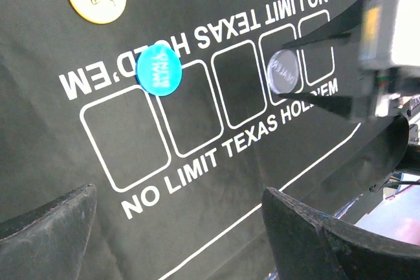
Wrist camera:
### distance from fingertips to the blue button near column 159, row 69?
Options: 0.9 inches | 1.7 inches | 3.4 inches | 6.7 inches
6.7 inches

